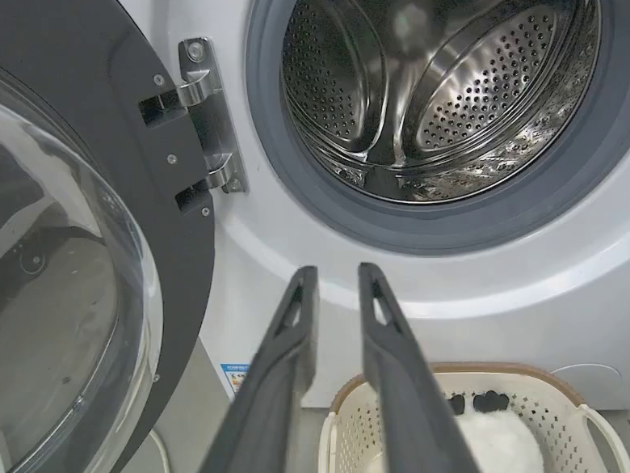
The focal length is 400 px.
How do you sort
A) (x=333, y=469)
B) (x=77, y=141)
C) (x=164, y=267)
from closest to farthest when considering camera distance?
(x=77, y=141)
(x=164, y=267)
(x=333, y=469)

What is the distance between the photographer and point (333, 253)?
0.44 metres

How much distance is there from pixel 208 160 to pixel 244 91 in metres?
0.07

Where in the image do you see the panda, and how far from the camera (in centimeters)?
(508, 466), 41.1 centimeters

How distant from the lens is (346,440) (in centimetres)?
49.3

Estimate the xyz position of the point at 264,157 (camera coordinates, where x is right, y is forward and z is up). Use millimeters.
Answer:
(-49, 385, 76)

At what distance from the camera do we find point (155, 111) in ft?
1.00

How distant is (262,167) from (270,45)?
4.44 inches

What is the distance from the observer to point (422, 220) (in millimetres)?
451

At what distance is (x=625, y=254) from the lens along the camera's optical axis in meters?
0.37

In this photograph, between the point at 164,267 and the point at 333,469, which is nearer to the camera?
the point at 164,267

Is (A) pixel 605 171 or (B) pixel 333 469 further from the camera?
(B) pixel 333 469

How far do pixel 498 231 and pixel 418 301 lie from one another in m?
0.12

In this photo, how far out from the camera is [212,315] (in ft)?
1.64

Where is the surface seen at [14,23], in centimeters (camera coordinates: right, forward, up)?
(-16.2, 21.6, 11.5)

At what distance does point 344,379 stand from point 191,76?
1.374 feet

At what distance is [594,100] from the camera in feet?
1.14

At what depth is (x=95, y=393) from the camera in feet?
0.99
